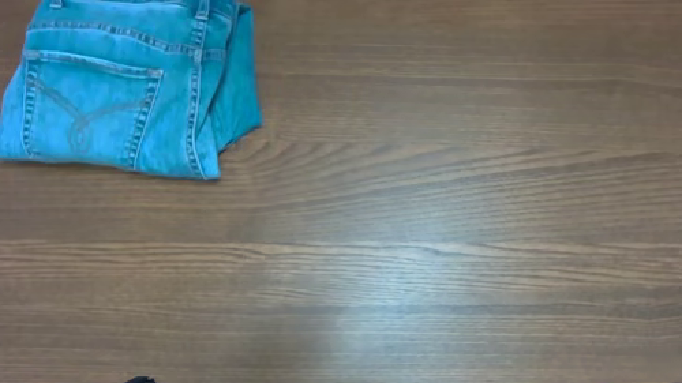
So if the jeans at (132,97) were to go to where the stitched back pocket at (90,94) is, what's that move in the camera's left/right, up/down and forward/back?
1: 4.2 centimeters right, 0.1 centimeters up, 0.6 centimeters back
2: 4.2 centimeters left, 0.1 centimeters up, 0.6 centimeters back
2
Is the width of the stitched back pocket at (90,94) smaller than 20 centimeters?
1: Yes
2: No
1
